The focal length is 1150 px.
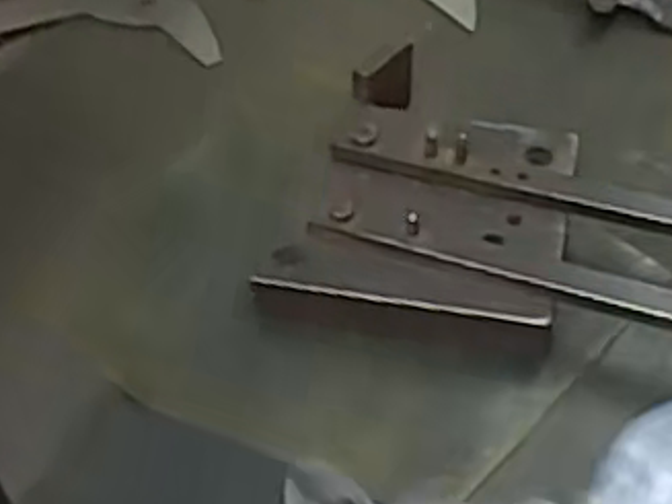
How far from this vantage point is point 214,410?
20.41 inches

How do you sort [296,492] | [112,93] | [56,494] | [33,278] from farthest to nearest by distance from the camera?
[112,93] > [33,278] > [56,494] > [296,492]

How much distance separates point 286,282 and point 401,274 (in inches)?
2.05

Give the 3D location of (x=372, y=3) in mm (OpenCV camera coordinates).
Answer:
(23, -151, 694)

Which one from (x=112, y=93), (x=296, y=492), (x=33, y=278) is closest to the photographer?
(x=296, y=492)

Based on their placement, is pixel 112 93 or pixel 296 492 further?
pixel 112 93

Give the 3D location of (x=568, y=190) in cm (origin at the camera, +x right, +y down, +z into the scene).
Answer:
(11.1, -2.9, 54.2)

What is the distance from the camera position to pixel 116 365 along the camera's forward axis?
0.540m

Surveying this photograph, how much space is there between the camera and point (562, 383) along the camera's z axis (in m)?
0.524

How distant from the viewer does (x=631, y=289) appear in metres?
0.501

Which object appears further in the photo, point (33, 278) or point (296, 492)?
point (33, 278)

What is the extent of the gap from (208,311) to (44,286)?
0.080 meters

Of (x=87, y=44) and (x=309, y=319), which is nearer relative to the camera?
(x=309, y=319)

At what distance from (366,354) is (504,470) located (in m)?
0.087

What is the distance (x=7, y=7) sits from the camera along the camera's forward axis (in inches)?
27.83

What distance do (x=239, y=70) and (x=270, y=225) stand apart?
14.0 cm

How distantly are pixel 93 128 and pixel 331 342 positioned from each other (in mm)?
189

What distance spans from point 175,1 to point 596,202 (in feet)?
0.967

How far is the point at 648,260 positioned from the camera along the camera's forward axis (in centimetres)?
56.4

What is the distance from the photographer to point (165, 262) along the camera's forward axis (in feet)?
1.866

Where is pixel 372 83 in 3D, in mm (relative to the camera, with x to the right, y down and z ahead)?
(19, -86, 589)

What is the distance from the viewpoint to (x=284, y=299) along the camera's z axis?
536 mm

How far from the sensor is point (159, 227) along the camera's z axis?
585 mm
